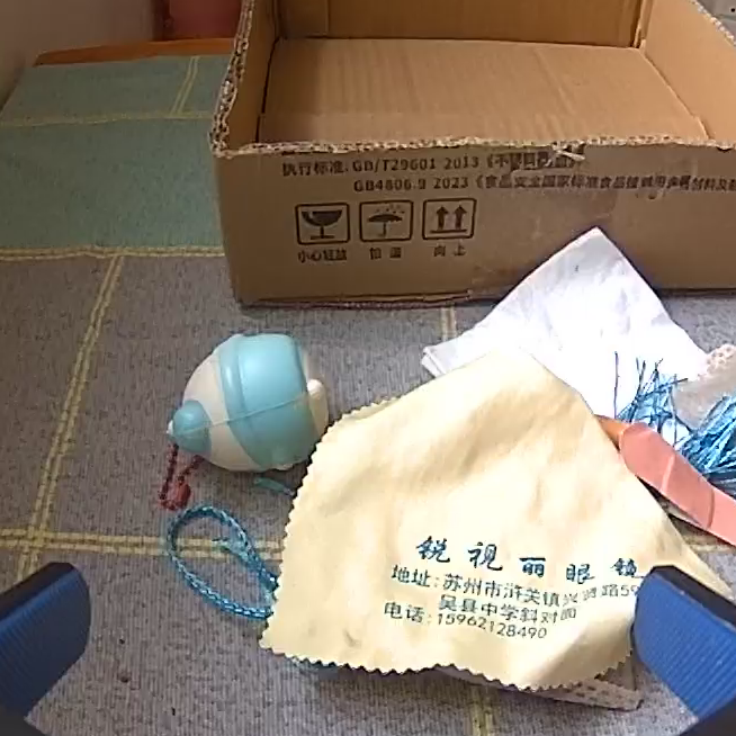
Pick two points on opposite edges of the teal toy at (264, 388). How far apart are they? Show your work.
Actual size ≈ 4.8 cm
Edge pixels: (226, 469), (289, 336)
Size in the image = √((289 - 226)² + (469 - 336)²) = 147 px
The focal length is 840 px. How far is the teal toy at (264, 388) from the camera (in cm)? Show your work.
Distance from the camera = focal length · actual size / size in the image = 840 · 4.8 / 147 = 27.4 cm
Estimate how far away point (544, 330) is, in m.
0.327
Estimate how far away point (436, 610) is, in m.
0.222
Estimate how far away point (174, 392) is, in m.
0.316
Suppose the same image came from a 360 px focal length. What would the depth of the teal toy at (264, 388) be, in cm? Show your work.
Distance from the camera = focal length · actual size / size in the image = 360 · 4.8 / 147 = 11.8 cm
